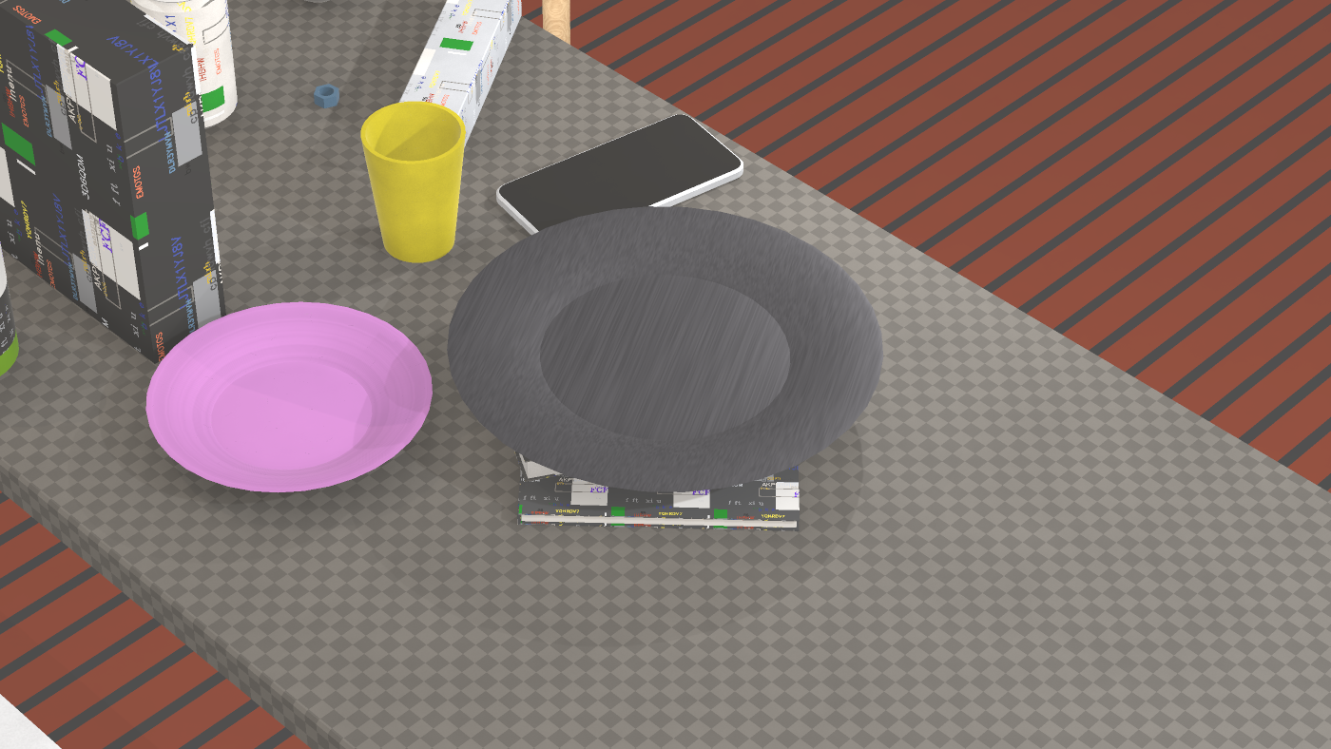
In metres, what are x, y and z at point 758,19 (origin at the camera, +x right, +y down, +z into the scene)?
(0.106, -0.406, 3.226)

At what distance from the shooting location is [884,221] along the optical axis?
2.951 metres

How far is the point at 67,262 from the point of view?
5.892 feet

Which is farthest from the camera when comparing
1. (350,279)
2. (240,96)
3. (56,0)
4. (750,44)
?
(750,44)

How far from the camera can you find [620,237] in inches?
71.59

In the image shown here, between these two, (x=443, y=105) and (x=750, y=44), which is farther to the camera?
(x=750, y=44)

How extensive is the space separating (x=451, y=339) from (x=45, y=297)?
28.5cm

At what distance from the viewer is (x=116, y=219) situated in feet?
5.630

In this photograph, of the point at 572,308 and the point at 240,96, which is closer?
the point at 572,308

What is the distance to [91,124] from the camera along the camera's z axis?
1.679 meters

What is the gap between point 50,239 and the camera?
5.896ft

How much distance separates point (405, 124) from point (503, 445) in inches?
9.79

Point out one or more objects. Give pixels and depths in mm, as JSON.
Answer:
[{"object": "box", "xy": [464, 56], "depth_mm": 1967}, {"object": "plate", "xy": [289, 396], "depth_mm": 1749}]

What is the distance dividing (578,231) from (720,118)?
4.210 ft

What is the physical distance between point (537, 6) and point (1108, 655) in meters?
1.782

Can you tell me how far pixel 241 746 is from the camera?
2400 millimetres

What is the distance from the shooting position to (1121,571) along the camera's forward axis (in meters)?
1.653

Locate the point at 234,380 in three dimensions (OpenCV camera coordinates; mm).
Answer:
(-269, 4, 1760)
